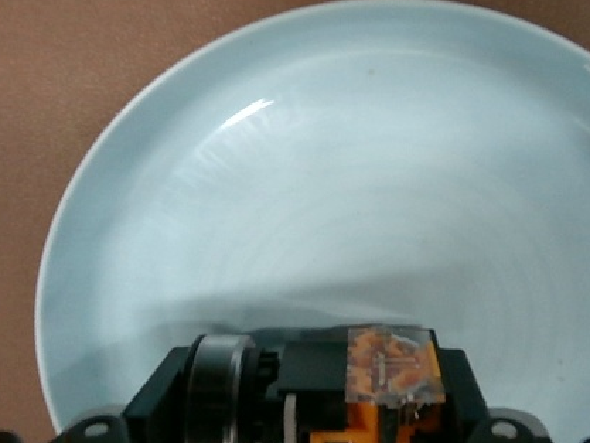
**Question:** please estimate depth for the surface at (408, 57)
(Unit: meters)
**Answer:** Roughly 0.130 meters.

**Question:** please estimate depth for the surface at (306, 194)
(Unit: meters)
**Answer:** Roughly 0.148 meters.

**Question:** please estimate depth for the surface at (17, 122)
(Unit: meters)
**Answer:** Roughly 0.157 meters.

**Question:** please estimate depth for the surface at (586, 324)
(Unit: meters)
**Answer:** Roughly 0.150 meters.

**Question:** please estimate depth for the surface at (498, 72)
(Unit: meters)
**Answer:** Roughly 0.128 meters.

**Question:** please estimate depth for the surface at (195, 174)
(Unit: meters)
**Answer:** Roughly 0.148 meters.

